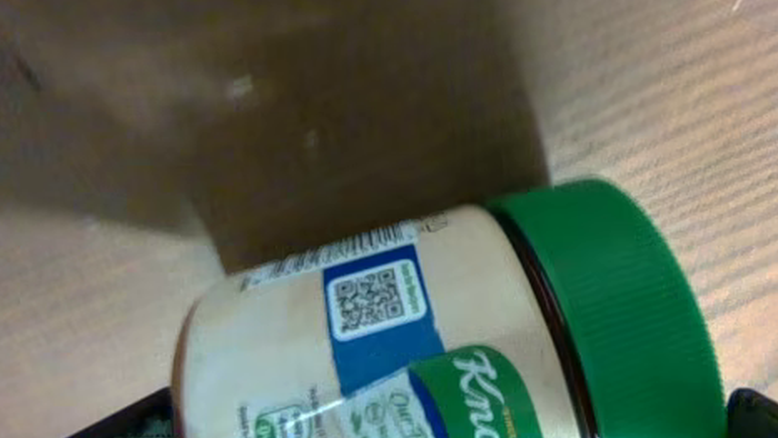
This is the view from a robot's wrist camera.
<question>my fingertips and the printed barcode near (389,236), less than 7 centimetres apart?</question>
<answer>Yes</answer>
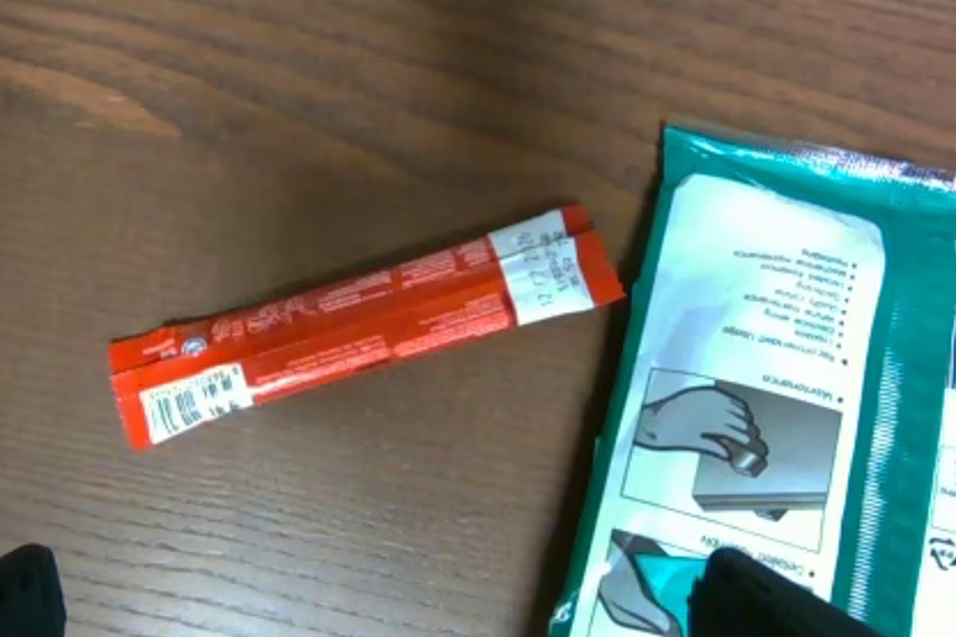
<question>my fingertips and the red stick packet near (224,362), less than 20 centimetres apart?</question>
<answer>Yes</answer>
